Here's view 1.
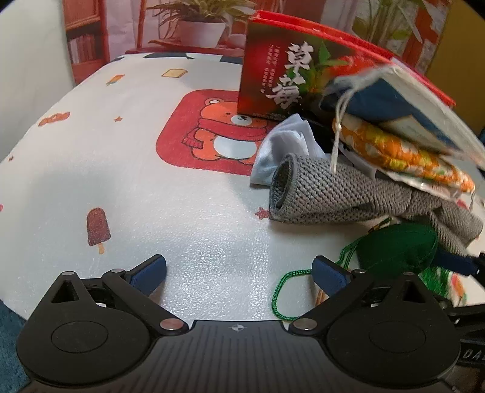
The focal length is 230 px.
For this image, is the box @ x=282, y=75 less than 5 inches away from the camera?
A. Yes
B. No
B
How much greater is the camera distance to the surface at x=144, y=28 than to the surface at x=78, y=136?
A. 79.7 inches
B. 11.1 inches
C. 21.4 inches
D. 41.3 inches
B
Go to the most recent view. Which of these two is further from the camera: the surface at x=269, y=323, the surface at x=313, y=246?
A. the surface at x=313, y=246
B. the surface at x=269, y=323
A
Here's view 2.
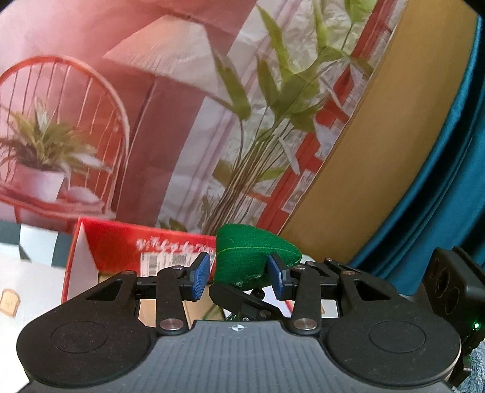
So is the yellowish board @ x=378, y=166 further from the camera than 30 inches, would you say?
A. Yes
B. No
B
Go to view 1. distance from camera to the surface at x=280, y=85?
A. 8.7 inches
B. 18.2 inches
A
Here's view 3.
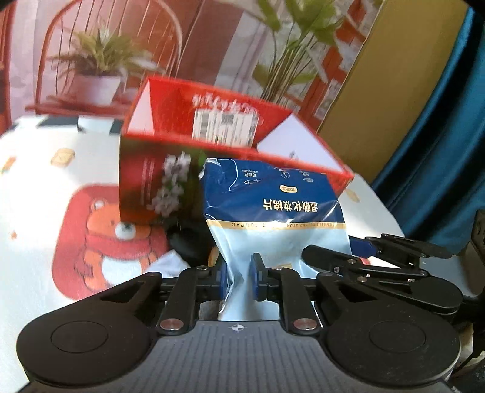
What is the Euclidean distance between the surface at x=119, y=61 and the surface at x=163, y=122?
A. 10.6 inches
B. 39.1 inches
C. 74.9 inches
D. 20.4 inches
A
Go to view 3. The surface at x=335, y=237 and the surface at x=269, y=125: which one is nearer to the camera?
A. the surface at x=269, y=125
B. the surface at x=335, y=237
B
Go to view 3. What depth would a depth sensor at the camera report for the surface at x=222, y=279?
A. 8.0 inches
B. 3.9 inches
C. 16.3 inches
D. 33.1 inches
B
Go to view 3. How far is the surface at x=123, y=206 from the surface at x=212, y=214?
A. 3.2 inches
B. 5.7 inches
B
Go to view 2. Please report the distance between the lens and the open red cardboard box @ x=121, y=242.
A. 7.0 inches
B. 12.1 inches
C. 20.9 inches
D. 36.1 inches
B
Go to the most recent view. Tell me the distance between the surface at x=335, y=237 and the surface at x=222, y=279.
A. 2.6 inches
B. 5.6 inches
B
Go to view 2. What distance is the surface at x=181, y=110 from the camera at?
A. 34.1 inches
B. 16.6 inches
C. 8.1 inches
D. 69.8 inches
B
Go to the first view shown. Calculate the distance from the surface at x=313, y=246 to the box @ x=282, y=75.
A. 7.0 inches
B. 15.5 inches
A
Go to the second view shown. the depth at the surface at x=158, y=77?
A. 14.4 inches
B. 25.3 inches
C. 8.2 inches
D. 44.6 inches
A
